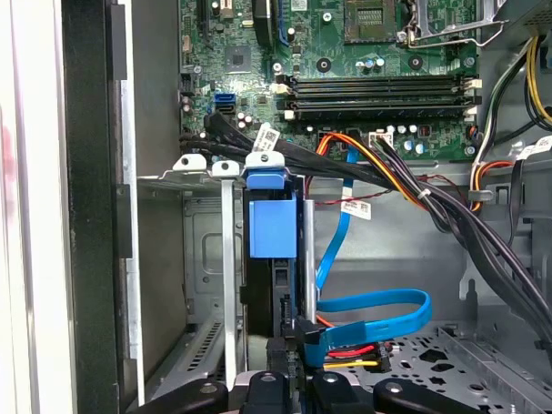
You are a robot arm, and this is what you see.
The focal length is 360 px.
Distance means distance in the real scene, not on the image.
- What is the direct line distance between the spot at (298,80) and the spot at (374,66)?
- 64 millimeters.
- From this vantage point, how far off is the spot at (374,66)?
- 301 millimeters.
- How far is the spot at (449,97) located from the spot at (140,370)?
- 289 millimeters.
- Any idea how far the spot at (459,173) is from the spot at (7,30)?
- 425 millimeters.
- What's the distance to the spot at (7,30) from the camera position?
- 328 millimeters.
- How far into the scene is the spot at (298,80), counting from the camera?
- 295 millimeters.
- closer one? the spot at (459,173) / the spot at (140,370)
- The spot at (140,370).
- distance camera the spot at (449,97)
- 291 millimeters.
